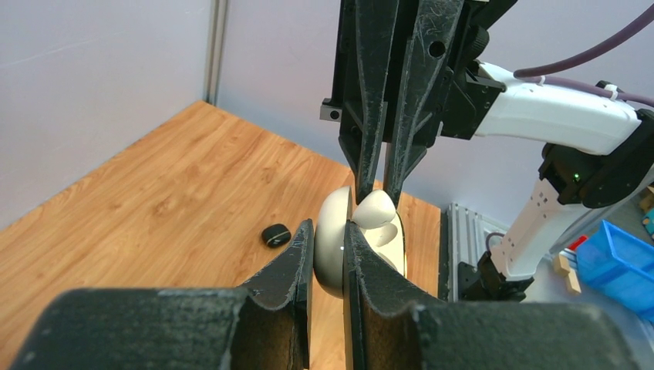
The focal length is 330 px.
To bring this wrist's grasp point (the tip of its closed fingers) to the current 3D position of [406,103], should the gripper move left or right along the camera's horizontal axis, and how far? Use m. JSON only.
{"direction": "right", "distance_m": 0.036}

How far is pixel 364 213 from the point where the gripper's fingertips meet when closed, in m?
0.017

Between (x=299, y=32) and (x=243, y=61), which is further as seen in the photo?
(x=243, y=61)

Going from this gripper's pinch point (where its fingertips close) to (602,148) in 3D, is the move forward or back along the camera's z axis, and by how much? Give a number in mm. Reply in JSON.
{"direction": "forward", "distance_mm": 210}

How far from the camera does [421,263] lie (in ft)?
2.371

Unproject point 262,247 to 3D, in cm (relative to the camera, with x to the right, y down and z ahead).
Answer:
(-13.1, 11.1, 61.9)

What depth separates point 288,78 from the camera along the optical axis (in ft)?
2.745

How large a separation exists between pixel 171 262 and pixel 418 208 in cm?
57.9

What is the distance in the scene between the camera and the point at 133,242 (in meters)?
0.543

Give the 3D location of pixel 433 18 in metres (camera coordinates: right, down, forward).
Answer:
(0.048, -0.080, 0.157)

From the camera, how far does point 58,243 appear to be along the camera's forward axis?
1.650ft

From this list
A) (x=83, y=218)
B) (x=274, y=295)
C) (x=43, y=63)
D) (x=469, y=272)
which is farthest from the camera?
(x=469, y=272)

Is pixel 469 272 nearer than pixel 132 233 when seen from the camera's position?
No

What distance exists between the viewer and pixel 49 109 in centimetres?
48.4

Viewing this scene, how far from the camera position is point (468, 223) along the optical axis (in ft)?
2.894

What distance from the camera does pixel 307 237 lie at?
119mm

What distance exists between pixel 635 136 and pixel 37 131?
76.2 cm

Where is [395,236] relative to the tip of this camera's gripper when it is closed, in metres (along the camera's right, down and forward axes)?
(0.030, 0.005, 0.004)

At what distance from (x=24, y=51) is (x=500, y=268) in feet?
2.507

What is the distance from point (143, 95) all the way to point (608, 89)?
29.48 inches

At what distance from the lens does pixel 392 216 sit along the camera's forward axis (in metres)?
0.152

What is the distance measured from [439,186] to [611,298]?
0.510 metres

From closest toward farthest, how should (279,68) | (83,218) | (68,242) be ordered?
(68,242), (83,218), (279,68)

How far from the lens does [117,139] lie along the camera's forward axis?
649mm

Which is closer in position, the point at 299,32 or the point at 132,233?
the point at 132,233

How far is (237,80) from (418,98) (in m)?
0.815

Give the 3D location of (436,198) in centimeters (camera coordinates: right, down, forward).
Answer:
(28.8, 2.9, 93.1)
